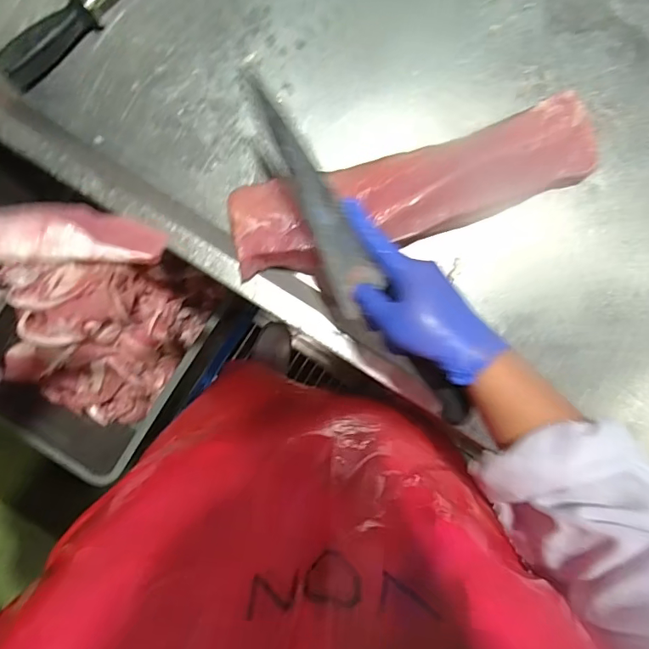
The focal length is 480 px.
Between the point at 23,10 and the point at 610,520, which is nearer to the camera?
the point at 610,520

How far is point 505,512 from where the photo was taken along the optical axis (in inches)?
15.49

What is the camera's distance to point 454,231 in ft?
1.81

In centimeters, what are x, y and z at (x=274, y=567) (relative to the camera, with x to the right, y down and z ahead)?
(-2.5, 12.1, 24.2)

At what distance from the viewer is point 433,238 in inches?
21.68

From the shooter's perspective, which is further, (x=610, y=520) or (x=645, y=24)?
(x=645, y=24)

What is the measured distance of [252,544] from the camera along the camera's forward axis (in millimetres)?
257

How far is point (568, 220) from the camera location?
541 millimetres

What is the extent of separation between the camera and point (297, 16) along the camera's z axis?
1.789 ft

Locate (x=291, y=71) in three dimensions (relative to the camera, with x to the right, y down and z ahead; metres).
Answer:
(-0.037, -0.285, 0.546)

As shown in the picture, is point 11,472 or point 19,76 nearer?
point 19,76

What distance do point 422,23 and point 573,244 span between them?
0.30 m

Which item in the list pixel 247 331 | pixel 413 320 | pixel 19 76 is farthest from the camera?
pixel 247 331

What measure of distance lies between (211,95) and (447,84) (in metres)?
0.26

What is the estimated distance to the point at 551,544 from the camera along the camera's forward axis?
13.38 inches

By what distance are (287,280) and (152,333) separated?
1.795ft

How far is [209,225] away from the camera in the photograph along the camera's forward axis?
545 millimetres

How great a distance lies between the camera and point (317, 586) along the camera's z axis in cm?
23.2

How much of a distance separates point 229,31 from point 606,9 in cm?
42.6

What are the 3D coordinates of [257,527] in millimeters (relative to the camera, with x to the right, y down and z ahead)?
(-37, 113, 270)

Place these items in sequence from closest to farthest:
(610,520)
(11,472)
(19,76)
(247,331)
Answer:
(610,520) < (19,76) < (11,472) < (247,331)

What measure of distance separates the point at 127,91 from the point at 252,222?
227 millimetres

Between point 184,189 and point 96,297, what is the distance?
1.357ft
